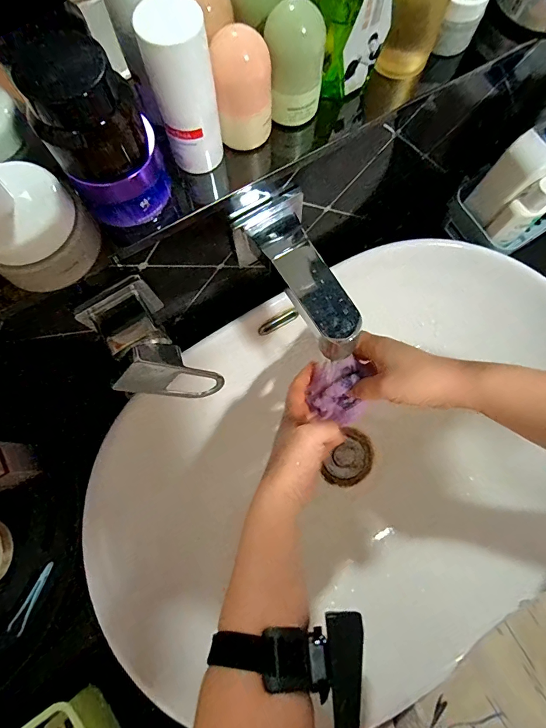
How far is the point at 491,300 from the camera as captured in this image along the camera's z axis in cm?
49.5

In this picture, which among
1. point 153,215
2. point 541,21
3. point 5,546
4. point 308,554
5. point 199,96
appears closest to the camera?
point 199,96

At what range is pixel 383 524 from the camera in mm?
514

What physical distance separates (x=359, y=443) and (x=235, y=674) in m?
0.333

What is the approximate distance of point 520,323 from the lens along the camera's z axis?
0.489 m

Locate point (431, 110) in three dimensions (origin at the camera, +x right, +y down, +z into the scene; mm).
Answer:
(185, -296, 454)

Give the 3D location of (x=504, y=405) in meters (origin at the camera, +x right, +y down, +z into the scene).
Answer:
(0.189, 0.034, 0.320)

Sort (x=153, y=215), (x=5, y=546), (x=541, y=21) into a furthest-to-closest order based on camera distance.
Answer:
(x=5, y=546) → (x=541, y=21) → (x=153, y=215)

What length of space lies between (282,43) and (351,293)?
347mm

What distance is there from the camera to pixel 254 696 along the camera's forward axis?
25.7 centimetres

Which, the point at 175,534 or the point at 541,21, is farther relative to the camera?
the point at 175,534

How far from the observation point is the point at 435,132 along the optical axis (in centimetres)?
46.8

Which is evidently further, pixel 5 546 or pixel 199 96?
pixel 5 546

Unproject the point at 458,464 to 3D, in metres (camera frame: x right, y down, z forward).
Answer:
(0.237, 0.129, 0.501)

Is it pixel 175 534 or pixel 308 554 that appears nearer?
pixel 175 534

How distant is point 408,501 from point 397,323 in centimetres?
23.9

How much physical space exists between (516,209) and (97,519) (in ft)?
1.821

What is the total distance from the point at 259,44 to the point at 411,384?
27.4 centimetres

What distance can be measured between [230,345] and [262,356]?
0.049m

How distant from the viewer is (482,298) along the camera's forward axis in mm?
499

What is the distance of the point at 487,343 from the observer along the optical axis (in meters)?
0.516

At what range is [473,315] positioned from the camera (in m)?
0.512

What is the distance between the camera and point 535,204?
0.432 metres
